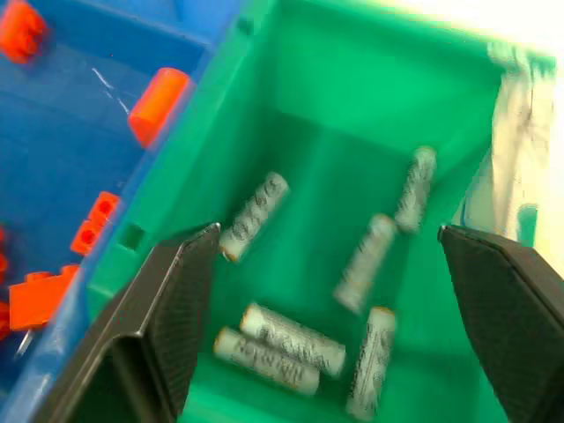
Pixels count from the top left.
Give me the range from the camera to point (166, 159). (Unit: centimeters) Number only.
11.2
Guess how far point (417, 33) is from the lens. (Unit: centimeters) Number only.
14.6
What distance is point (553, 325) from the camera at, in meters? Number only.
0.058
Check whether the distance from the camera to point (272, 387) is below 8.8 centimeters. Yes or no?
No.
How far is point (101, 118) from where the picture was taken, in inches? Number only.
8.0
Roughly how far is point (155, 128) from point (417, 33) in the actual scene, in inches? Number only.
5.1
